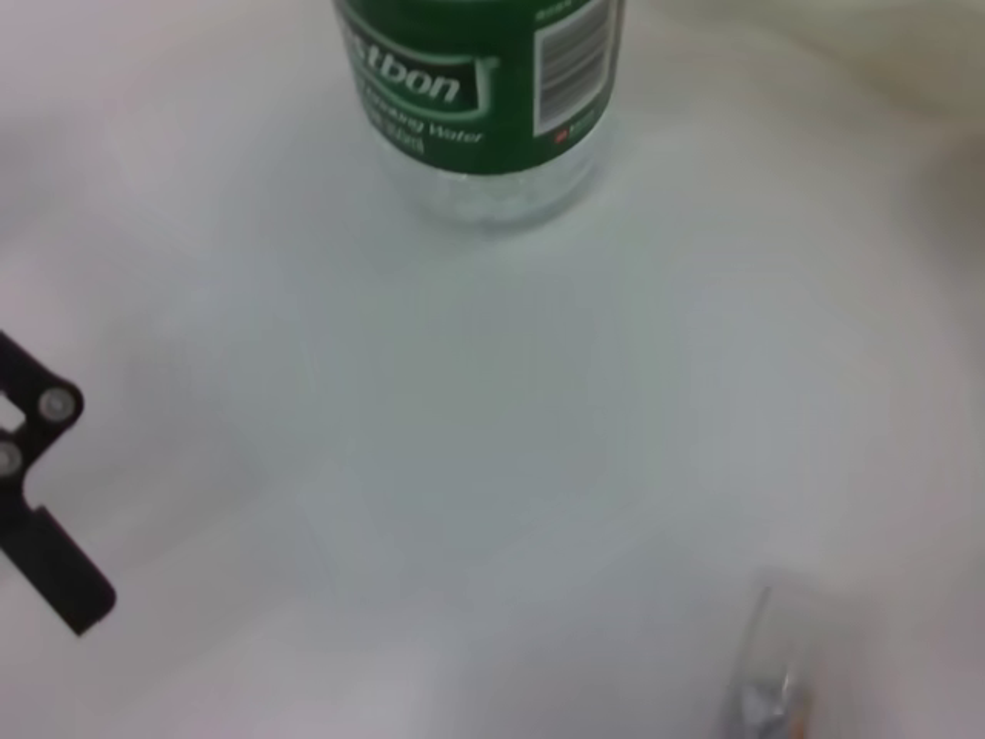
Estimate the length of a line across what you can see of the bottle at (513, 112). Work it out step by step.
Physical size ≈ 5.2 cm
Opposite edges: (365, 112), (605, 112)
Apparent size = 605 − 365 = 240 px
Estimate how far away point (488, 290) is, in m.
0.225
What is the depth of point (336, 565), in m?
0.203
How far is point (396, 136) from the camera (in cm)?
20.1
